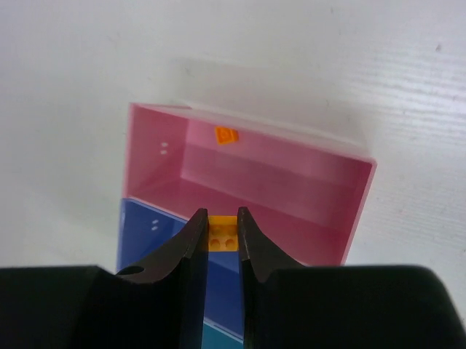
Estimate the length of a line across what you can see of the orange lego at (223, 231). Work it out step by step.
True size ≈ 1.6 cm
Endpoints: (223, 216), (223, 251)
Size in pixels = 251 - 216 = 35 px
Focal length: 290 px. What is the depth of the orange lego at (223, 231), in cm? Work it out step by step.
Depth = focal length × true size / size in pixels = 290 × 1.6 / 35 = 13.3 cm
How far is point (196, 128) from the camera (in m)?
0.268
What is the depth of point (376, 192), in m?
0.219
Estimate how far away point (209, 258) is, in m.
0.288
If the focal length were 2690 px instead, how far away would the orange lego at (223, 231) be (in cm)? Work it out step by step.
Depth = focal length × true size / size in pixels = 2690 × 1.6 / 35 = 123.0 cm
